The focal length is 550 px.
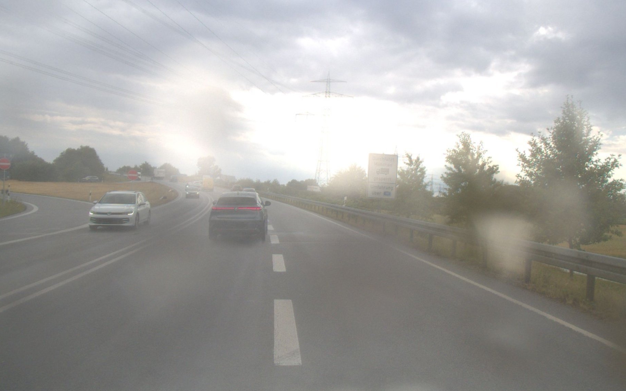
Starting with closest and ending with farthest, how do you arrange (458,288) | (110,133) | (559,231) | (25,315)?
1. (25,315)
2. (458,288)
3. (559,231)
4. (110,133)

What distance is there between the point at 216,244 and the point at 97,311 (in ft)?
29.1

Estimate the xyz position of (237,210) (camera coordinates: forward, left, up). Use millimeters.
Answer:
(16027, 2195, -411)

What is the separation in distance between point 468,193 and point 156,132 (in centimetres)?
2451

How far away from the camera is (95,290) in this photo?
8.85 meters

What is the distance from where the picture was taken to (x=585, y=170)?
1733 centimetres

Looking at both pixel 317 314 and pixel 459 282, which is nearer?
pixel 317 314

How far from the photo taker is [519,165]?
18.8 m

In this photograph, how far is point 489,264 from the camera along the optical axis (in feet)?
40.1

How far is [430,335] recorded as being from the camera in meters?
6.10

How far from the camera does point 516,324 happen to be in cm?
662

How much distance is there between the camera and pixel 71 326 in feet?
21.1

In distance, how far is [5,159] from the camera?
3800 centimetres

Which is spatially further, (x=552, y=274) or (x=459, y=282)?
(x=552, y=274)

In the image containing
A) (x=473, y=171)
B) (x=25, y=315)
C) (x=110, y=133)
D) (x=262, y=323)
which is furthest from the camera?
(x=110, y=133)

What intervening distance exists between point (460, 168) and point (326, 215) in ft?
33.0

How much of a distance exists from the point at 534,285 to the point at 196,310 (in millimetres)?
5770

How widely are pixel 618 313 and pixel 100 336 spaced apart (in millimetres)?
6569

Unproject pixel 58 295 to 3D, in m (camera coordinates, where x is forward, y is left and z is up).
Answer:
(8.26, 3.79, -1.41)

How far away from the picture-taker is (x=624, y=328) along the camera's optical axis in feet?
21.2

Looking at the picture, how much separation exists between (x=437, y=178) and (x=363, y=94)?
18.8ft

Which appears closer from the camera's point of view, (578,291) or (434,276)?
(578,291)

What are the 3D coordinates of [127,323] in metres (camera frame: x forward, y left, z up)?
(6.61, 2.22, -1.46)
